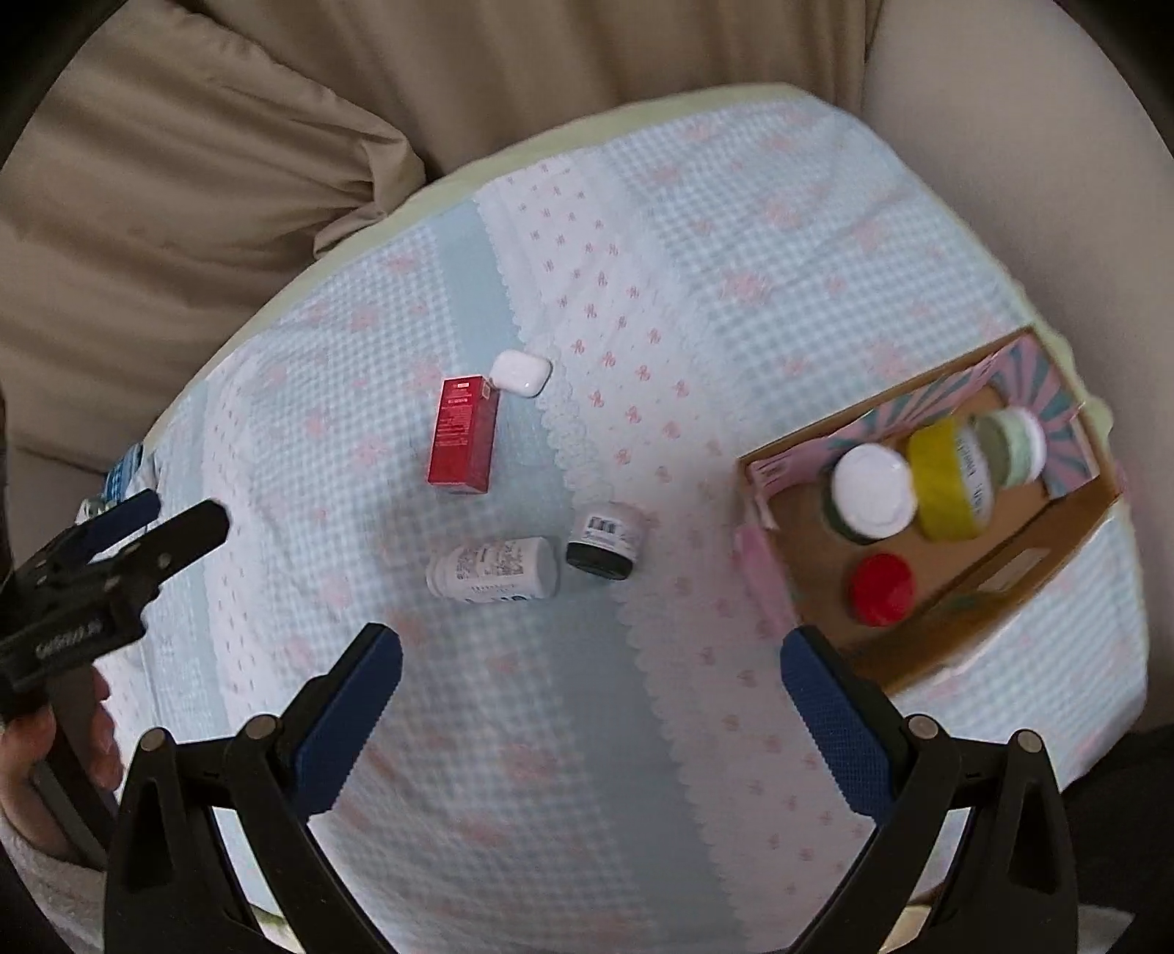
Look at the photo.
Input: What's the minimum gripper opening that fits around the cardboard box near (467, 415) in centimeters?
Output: 5.4
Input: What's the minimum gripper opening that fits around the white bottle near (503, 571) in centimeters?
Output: 4.5
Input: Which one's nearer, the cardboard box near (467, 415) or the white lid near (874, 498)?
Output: white lid
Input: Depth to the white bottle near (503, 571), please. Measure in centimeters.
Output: 32.9
